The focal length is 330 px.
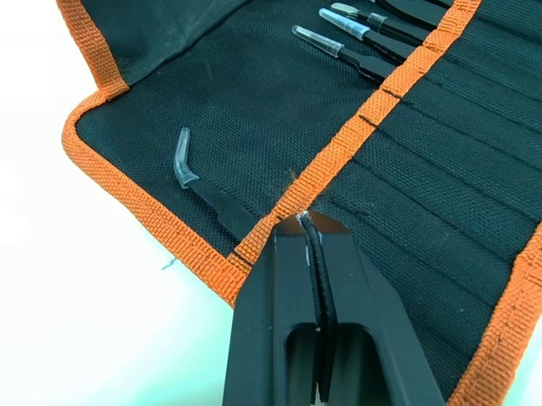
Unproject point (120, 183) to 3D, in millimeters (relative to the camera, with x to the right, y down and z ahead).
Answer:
(-55, -6, 120)

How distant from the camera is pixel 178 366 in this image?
9.9cm

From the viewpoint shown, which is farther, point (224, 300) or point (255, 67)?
point (255, 67)

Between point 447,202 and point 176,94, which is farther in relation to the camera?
point 176,94

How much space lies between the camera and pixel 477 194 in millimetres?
103

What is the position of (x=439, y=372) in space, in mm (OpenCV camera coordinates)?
(42, 44, 82)

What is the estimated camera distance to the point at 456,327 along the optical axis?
8.7cm

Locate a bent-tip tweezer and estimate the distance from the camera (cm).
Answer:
(205, 187), 11.7 cm

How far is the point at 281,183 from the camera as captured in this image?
4.51 inches

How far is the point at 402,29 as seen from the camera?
0.464 ft

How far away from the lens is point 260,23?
15.1 cm

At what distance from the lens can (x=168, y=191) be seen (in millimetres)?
117

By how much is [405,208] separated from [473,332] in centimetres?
3.9

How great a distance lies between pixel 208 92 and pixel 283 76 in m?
0.03

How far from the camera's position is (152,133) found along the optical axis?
0.426 feet

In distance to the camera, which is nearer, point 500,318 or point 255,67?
point 500,318

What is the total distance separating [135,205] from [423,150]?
0.10m

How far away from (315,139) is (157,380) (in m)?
0.10
